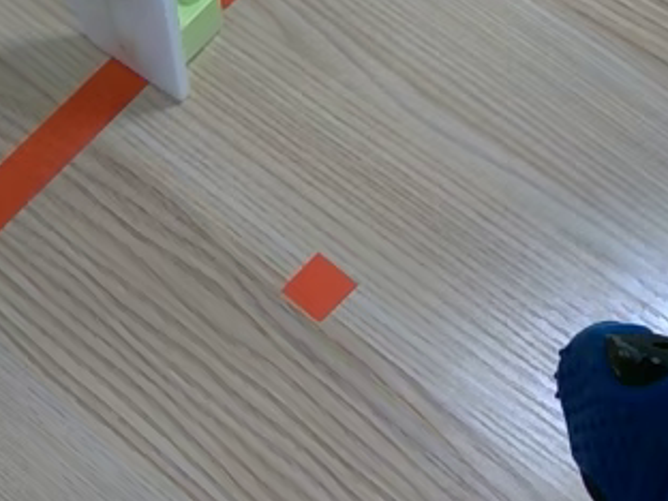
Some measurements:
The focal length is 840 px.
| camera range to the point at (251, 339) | 297 mm |
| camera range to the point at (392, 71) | 339 mm |
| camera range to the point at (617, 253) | 311 mm |
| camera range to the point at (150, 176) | 320 mm |
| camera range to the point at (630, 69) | 341 mm |
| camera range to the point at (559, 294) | 305 mm |
